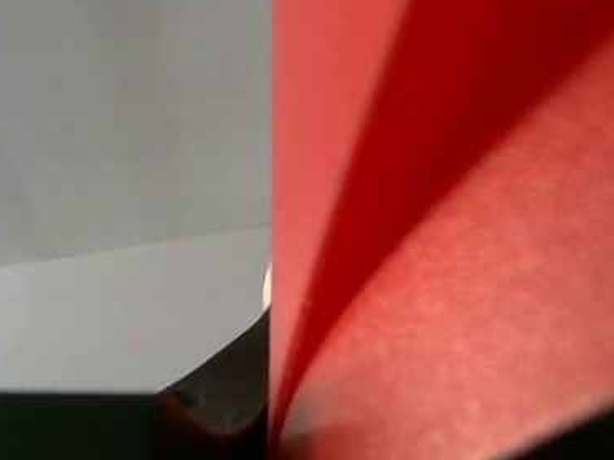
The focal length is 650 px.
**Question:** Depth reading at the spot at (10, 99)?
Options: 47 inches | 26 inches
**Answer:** 26 inches

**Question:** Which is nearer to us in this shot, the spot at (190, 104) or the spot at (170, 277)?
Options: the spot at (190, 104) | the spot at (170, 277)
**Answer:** the spot at (190, 104)

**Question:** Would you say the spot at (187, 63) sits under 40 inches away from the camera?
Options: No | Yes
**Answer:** Yes

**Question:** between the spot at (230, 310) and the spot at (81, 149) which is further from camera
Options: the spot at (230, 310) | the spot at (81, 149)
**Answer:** the spot at (230, 310)

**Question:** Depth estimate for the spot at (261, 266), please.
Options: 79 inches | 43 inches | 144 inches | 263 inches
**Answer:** 43 inches

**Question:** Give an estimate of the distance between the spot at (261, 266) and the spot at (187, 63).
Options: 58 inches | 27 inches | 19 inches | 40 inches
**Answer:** 19 inches

